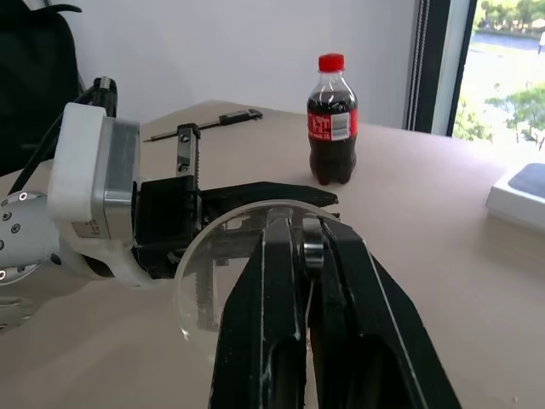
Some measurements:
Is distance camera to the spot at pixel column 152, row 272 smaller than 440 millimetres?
yes
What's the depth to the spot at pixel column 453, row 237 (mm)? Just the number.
312
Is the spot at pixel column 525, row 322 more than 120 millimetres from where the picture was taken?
yes
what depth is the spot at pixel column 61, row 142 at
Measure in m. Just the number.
0.134
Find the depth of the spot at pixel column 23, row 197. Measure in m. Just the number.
0.195
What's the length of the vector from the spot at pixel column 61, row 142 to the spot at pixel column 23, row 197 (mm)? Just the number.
90
